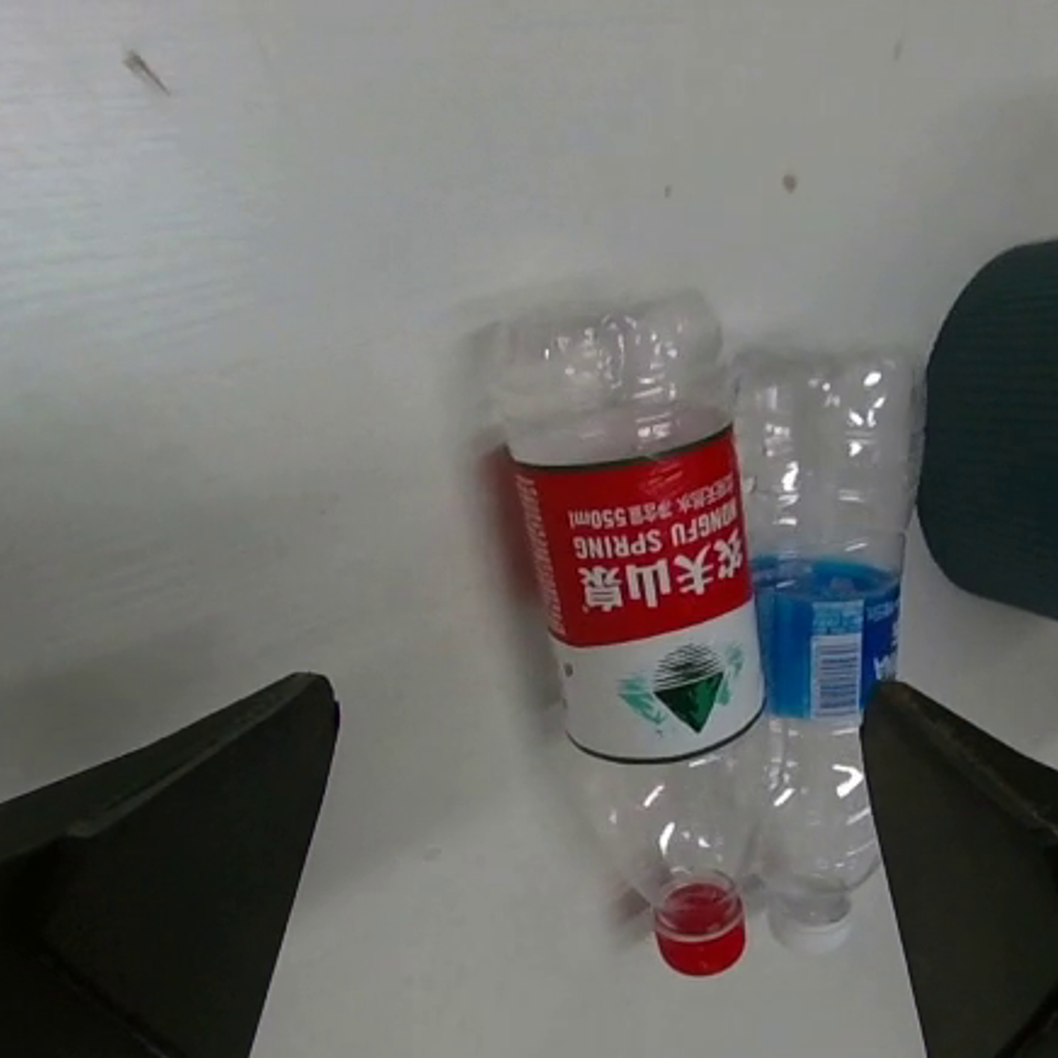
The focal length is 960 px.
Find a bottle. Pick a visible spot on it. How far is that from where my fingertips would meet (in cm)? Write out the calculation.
Where the fingertips would meet: pixel (592, 699), depth ≈ 14.9 cm
Bottle: pixel (610, 389), depth ≈ 24.1 cm
Forward = object depth - fingertip depth = 24.1 - 14.9 = 9.2 cm
Right of the fingertips ≈ 0.1 cm
Down from the fingertips ≈ -6.8 cm
Total distance = √(forward² + right² + down²) = √(9.2² + 0.1² + (-6.8)²) = 11.4 cm
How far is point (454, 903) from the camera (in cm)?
30.7
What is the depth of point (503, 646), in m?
0.30
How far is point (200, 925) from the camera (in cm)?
10.5
